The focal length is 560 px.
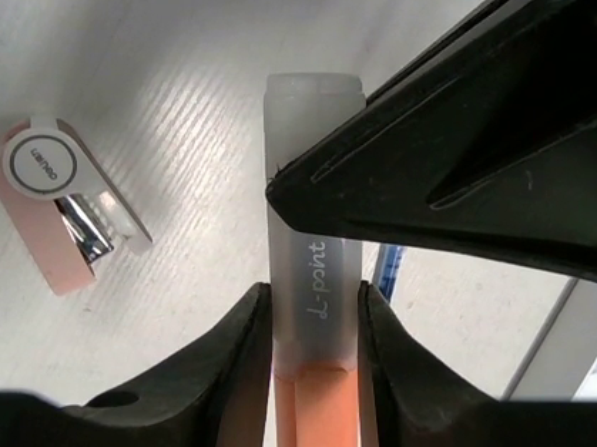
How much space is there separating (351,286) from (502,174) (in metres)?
0.049

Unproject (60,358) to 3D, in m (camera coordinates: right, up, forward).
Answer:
(-0.105, -0.060, 0.253)

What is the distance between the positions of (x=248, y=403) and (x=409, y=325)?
251 millimetres

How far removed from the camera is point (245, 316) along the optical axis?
115 mm

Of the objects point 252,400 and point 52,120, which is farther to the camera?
point 52,120

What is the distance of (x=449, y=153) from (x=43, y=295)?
19.5 cm

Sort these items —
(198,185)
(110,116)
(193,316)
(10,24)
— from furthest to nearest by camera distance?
(193,316), (198,185), (110,116), (10,24)

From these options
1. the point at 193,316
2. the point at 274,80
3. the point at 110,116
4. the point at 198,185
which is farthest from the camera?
the point at 193,316

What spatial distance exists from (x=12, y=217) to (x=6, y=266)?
0.037 meters

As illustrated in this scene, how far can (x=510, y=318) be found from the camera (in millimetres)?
379

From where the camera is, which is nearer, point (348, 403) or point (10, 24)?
point (348, 403)

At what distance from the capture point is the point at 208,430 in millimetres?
73

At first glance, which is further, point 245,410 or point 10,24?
point 10,24

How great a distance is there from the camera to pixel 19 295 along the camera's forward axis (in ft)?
0.777

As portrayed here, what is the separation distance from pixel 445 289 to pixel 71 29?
0.804 ft

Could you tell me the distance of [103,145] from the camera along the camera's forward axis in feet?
0.760

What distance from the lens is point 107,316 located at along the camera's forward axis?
10.07 inches

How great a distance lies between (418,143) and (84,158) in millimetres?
138

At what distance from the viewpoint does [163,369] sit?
0.090m

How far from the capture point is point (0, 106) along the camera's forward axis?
0.213 m

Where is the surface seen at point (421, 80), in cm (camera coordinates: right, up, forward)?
(2.3, 2.7, 10.4)

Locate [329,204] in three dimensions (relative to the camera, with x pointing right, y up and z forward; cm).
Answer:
(0.7, 0.4, 12.1)

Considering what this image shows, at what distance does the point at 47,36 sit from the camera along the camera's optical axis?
211 mm
